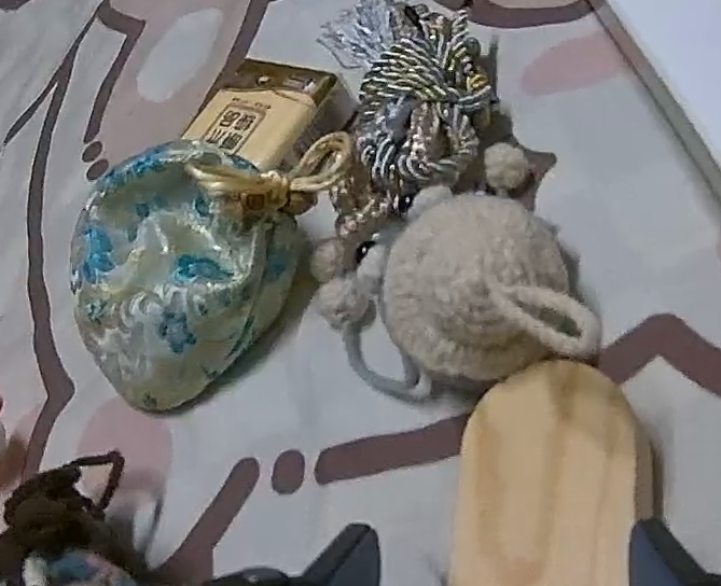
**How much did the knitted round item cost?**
Can't tell from the photo.

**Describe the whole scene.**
Several small items lie on a pale cloth printed with brown lines and pink patches, including a shiny drawstring pouch, a bundle of twisted cord, a small box and a round knitted item. A flat piece of pale wood with a rounded end is near the bottom, with dark gripper tips at the lower edge. Something dark brown is partly in view at the lower left.

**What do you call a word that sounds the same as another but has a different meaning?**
A homophone.

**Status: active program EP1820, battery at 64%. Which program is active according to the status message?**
The active program is EP1820.

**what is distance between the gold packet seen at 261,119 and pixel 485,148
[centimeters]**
around 8.7 cm

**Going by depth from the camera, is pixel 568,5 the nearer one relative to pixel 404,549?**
no

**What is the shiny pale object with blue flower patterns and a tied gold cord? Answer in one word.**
Pouch

